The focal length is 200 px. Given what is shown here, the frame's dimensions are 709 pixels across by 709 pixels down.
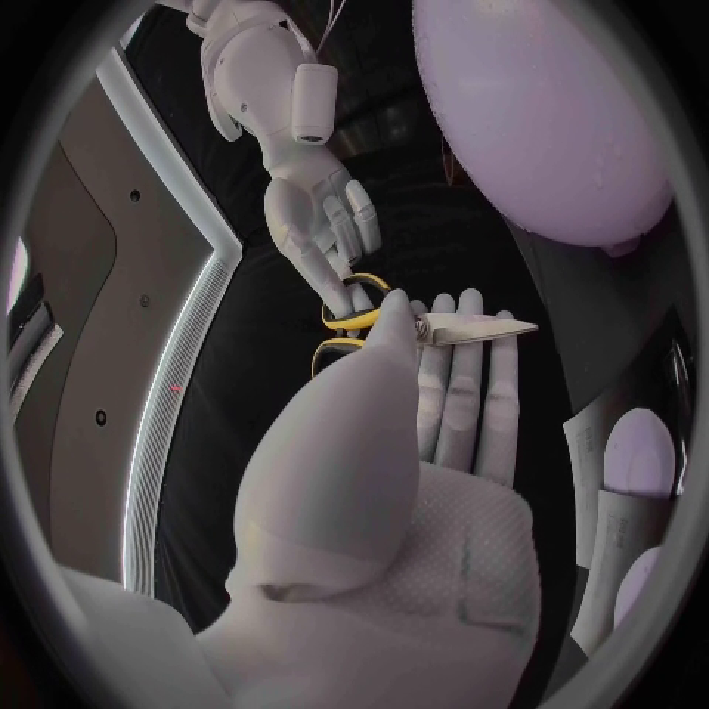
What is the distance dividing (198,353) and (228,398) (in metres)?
0.575

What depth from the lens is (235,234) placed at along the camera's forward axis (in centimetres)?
136.8

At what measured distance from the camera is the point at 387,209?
0.923 m

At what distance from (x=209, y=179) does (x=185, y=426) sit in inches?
53.45

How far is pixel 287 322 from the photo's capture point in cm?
87.9

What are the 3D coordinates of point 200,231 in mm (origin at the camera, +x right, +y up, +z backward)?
(-1137, 717, -1086)

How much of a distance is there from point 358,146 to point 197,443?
1.591m

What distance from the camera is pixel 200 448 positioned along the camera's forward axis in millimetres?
769

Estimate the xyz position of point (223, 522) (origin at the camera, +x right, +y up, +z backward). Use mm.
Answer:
(-516, -519, -569)

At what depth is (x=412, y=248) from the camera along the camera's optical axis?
0.748 meters

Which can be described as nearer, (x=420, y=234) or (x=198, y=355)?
(x=420, y=234)

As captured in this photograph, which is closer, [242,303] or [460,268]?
[460,268]

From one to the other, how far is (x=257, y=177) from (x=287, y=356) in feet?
3.575

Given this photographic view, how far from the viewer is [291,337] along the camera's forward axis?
0.824m

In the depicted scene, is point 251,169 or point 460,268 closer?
point 460,268

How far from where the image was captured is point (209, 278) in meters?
1.199

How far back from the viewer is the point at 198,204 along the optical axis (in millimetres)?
1015

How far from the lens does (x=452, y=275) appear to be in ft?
2.040

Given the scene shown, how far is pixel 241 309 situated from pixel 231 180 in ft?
2.566

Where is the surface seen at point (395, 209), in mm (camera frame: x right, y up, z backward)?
(192, 591, -902)

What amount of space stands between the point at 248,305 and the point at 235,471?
2.546 ft
